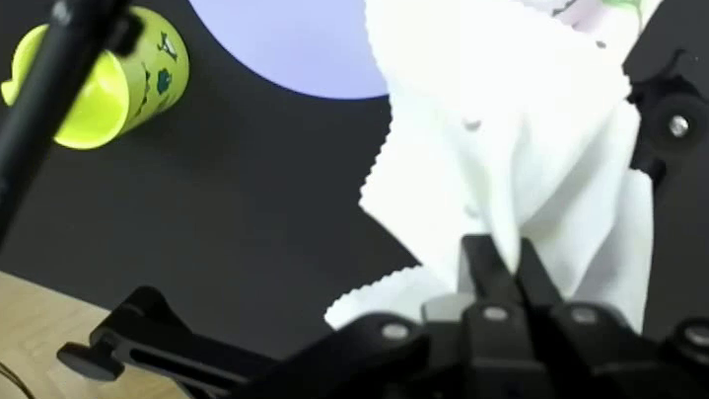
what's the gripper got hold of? a white cloth
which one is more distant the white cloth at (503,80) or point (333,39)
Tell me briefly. That's point (333,39).
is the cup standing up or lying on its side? it looks like it's lying on its side.
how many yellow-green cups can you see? there's just one yellow-green cup.
